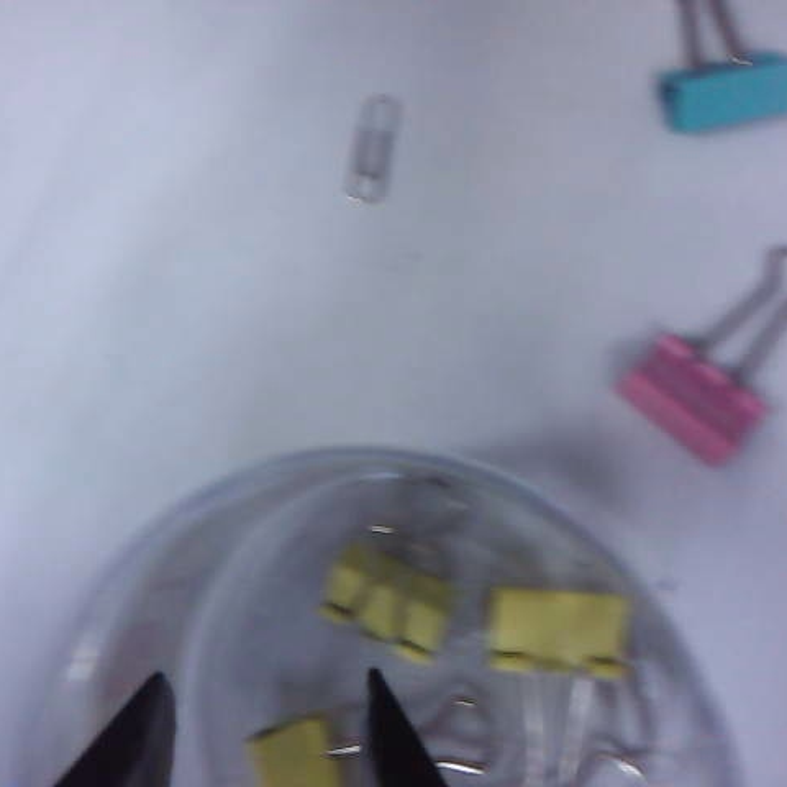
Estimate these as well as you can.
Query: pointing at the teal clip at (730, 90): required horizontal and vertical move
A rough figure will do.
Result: Right: 9cm / up: 5cm
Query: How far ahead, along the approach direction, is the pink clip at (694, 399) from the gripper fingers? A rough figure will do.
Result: 7cm
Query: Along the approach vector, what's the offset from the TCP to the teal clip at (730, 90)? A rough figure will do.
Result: 11cm
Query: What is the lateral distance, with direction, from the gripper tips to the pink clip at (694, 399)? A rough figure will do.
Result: Right: 8cm
